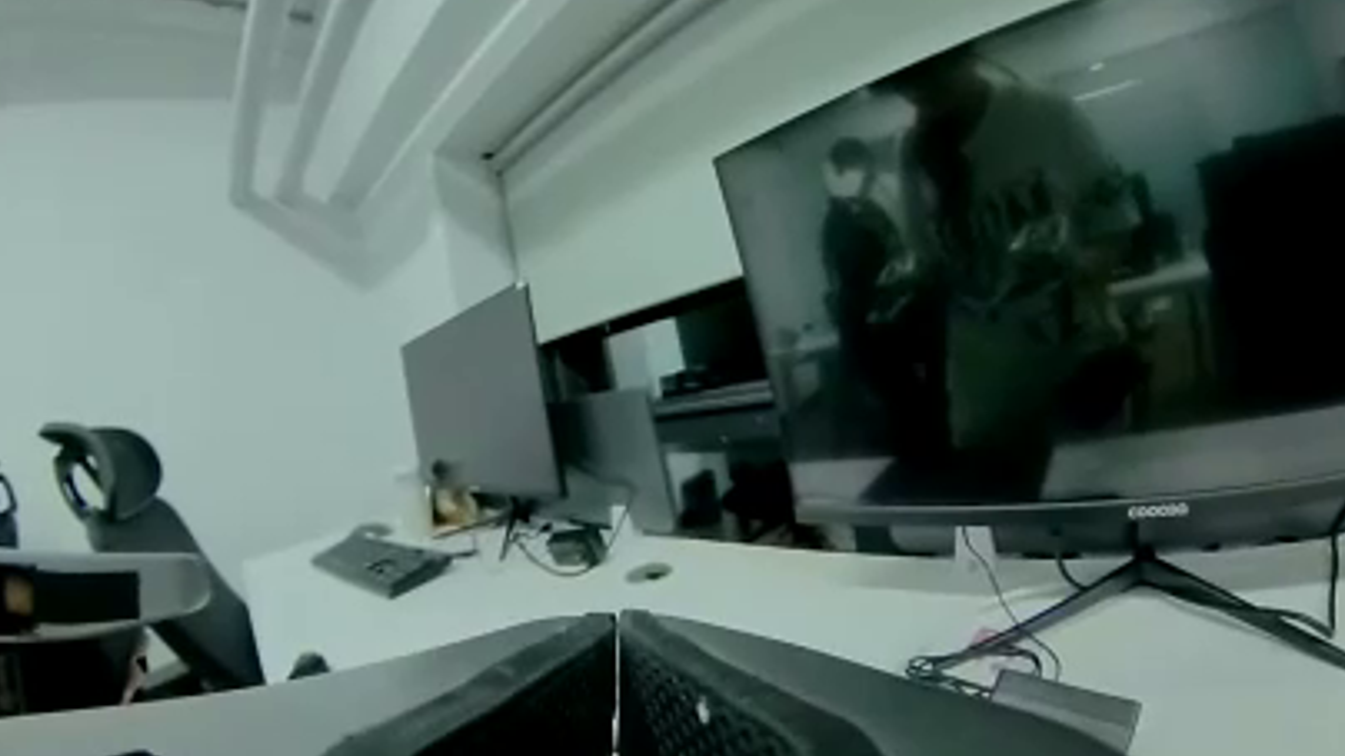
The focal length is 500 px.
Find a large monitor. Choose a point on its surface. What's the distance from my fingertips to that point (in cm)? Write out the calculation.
Where the fingertips would meet: at (584, 608), depth ≈ 10.7 cm
Large monitor: at (477, 397), depth ≈ 92.8 cm
Forward = object depth − fingertip depth = 92.8 − 10.7 = 82.1 cm
Right of the fingertips ≈ -25.5 cm
Down from the fingertips ≈ -0.7 cm
Total distance = √(forward² + right² + down²) = √(82.1² + (-25.5)² + (-0.7)²) = 86.0 cm
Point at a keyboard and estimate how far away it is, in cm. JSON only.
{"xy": [387, 567], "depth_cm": 80.8}
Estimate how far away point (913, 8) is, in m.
0.596
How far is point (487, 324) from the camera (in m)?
0.862
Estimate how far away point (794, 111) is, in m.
0.778
